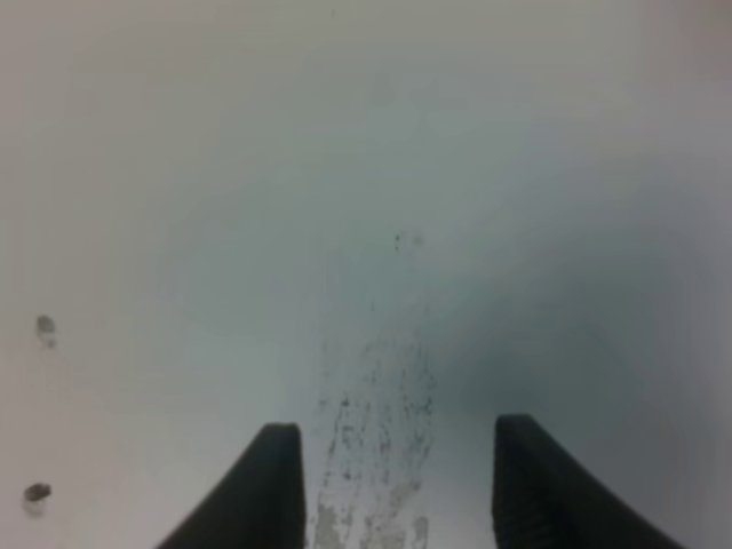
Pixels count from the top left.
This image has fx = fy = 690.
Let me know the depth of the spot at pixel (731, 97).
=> It's 31.2 centimeters away.
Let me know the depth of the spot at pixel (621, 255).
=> It's 29.8 centimeters away.
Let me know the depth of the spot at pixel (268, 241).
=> It's 30.2 centimeters away.
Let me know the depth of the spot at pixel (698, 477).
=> It's 28.0 centimeters away.
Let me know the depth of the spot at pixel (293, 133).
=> It's 31.3 centimeters away.
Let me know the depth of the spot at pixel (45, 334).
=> It's 29.6 centimeters away.
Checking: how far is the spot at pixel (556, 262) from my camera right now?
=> Roughly 29.8 centimeters.
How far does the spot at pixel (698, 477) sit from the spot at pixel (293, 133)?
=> It comes to 22.4 centimeters.
